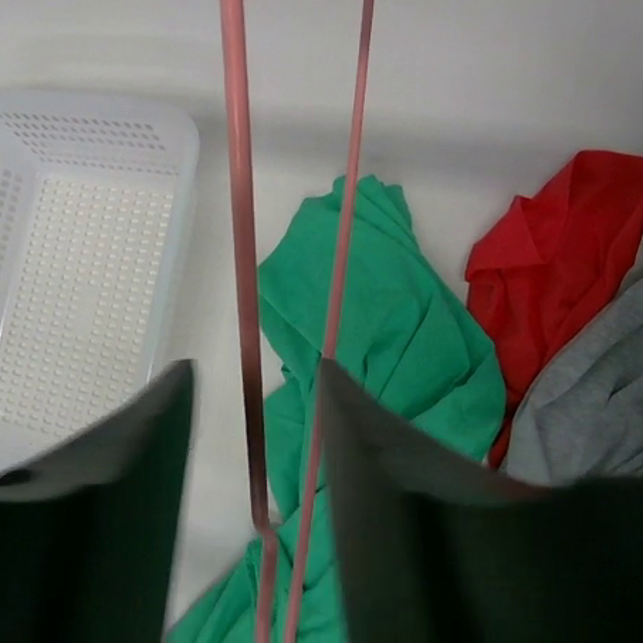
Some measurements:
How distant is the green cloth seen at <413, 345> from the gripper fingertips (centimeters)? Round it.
about 29 cm
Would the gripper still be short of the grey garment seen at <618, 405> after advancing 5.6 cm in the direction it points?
yep
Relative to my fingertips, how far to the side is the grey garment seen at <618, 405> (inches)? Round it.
right 9 in
